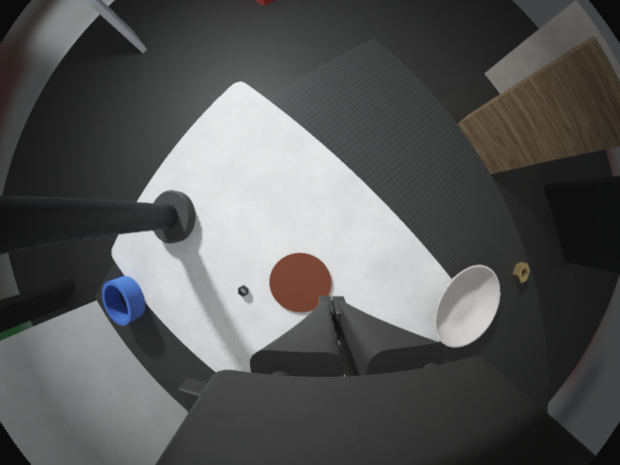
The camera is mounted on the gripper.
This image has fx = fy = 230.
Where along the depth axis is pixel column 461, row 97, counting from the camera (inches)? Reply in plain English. The depth of pixel column 461, row 97 is 44.4 inches.
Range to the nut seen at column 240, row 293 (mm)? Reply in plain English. The camera is separated from the nut seen at column 240, row 293 by 344 millimeters.
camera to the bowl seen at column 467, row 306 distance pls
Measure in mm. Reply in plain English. Measured from the camera, the bowl seen at column 467, row 306 is 342 millimeters away.
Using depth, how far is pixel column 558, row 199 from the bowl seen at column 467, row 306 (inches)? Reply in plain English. Measured in 3D, the distance from pixel column 558, row 199 to the bowl seen at column 467, row 306 is 75.3 inches.
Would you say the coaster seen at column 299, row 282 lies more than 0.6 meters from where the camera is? No.
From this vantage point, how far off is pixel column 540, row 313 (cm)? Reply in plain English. The distance between the lens and pixel column 540, row 313 is 34.7 centimeters.
